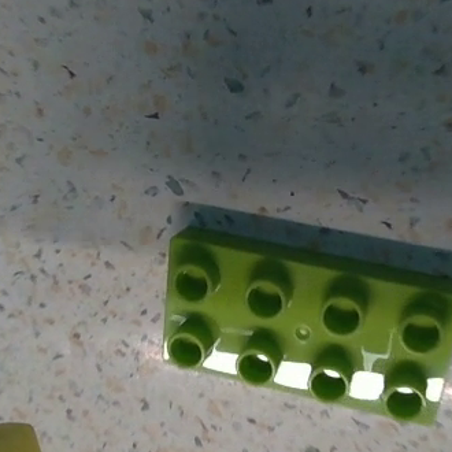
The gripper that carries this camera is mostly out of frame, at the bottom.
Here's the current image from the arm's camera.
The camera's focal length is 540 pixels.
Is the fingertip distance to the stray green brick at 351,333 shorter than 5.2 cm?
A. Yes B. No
A
